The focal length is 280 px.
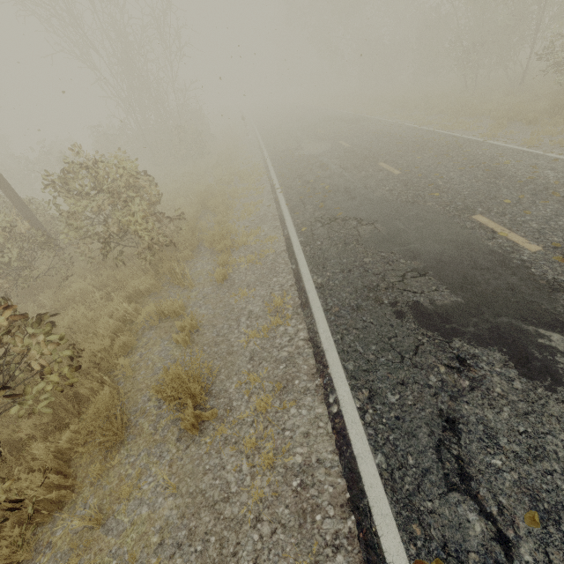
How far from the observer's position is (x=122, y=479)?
3.32 meters

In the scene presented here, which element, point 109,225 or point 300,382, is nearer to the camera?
point 300,382

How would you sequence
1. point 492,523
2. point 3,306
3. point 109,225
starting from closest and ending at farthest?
point 492,523
point 3,306
point 109,225

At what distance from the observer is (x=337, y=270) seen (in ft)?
17.8

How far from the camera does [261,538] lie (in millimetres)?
2645

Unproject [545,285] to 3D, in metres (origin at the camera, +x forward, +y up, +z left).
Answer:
(3.91, -0.06, -3.66)

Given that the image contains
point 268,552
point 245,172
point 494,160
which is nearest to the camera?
point 268,552

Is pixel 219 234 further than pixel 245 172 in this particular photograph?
No

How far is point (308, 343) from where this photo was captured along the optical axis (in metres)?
4.34

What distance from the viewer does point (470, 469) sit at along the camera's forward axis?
2533mm

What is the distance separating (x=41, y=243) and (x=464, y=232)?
401 inches

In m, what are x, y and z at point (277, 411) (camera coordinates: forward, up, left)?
(3.61, -1.66, 0.06)

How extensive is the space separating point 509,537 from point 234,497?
2393 mm

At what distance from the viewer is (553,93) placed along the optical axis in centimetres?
1175

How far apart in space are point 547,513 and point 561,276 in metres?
3.20

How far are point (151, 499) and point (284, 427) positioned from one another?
1.63 meters

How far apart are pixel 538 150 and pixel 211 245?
998cm

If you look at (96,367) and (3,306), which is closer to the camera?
(3,306)

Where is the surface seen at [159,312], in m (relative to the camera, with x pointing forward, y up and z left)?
(5.73, -0.62, 2.48)

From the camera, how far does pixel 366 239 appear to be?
605cm

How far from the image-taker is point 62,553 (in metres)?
2.91
